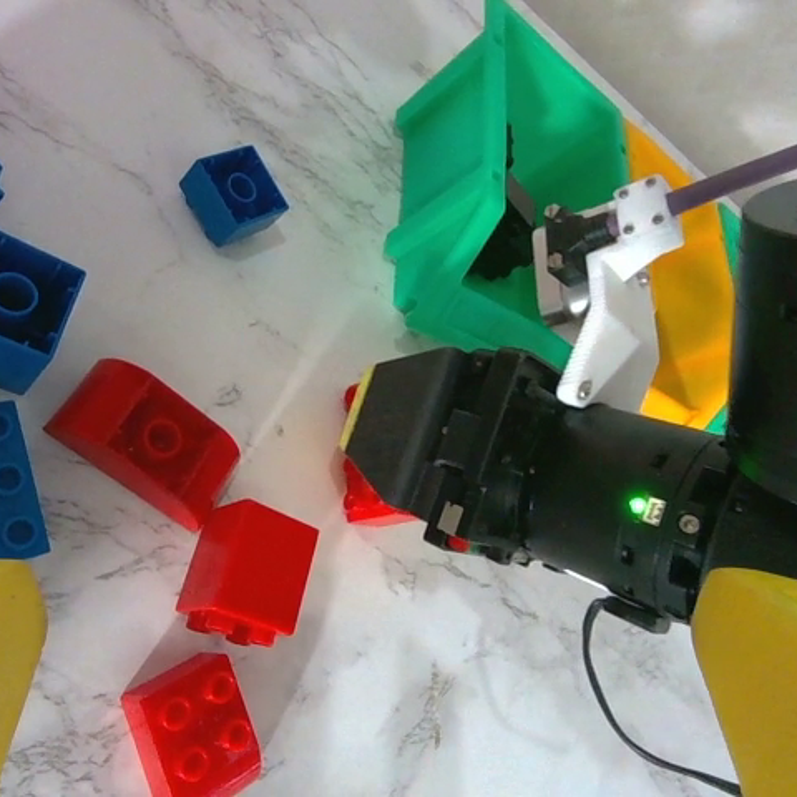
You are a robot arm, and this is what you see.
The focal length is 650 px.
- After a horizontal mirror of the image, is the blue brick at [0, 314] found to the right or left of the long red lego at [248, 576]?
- Right.
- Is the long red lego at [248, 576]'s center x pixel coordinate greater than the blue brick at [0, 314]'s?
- Yes.
